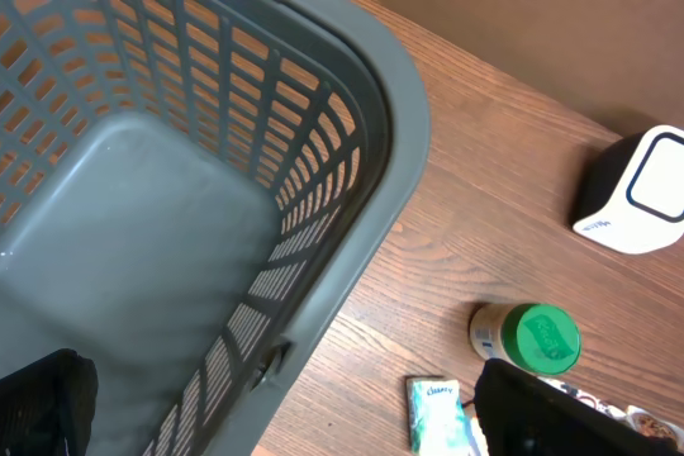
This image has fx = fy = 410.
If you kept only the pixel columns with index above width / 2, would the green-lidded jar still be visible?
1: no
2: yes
2

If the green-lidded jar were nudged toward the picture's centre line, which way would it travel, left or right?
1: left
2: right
1

